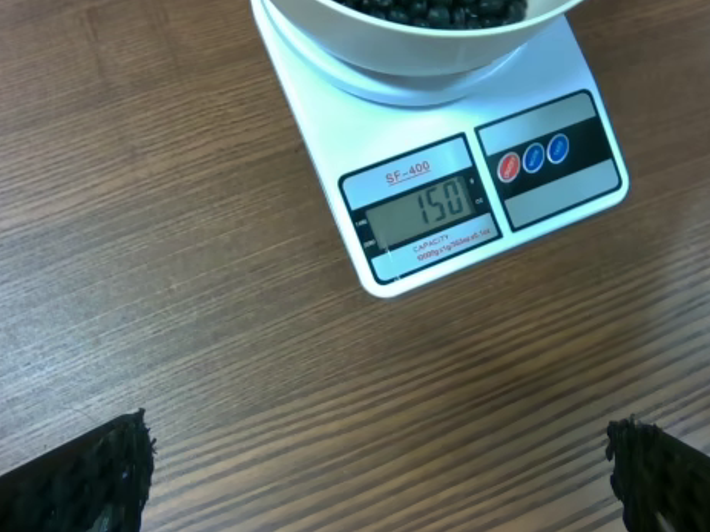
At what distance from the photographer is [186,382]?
242mm

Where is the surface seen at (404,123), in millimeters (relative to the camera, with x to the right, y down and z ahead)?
(24, -68, 238)

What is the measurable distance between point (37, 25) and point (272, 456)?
241mm

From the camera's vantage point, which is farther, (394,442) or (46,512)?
(394,442)

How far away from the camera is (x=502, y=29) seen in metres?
0.16

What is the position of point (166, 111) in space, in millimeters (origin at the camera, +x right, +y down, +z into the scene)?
(-94, -77, 256)

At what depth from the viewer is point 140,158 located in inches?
9.95

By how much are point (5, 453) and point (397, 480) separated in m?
0.18

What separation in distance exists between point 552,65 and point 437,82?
71 millimetres

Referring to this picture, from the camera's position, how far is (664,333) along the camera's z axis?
25.8 centimetres

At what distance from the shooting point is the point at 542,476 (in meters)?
0.25

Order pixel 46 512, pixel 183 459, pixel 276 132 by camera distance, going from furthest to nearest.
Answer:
pixel 276 132 → pixel 183 459 → pixel 46 512

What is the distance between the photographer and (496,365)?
0.823 feet

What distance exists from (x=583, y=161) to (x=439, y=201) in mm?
80

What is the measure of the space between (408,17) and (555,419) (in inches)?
8.07

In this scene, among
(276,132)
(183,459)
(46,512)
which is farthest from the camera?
(276,132)

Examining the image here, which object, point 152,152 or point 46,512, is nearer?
point 46,512

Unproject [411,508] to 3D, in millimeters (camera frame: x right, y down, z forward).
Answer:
(28, 119, 240)

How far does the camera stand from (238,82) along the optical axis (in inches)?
10.25

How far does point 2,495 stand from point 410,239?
19.1cm

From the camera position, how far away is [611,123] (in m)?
0.27

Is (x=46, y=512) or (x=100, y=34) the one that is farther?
(x=100, y=34)

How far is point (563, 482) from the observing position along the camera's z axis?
0.25 meters
